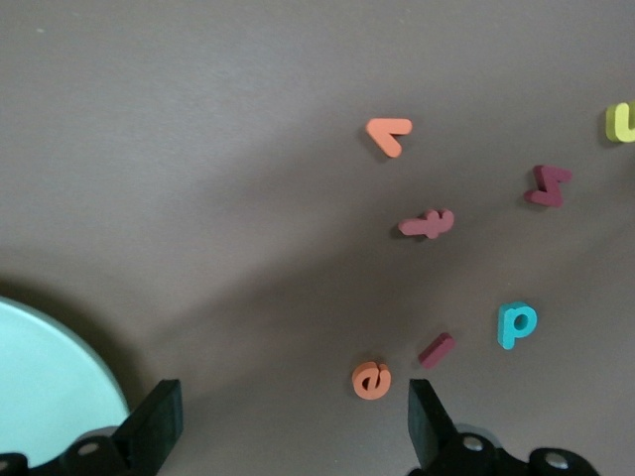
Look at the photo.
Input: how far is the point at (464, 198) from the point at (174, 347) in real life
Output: I get 209 millimetres.
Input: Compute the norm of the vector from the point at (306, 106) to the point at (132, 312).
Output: Roughly 164 millimetres.
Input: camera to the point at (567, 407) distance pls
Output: The depth is 294 millimetres.
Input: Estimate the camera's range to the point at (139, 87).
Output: I'd say 208 millimetres.
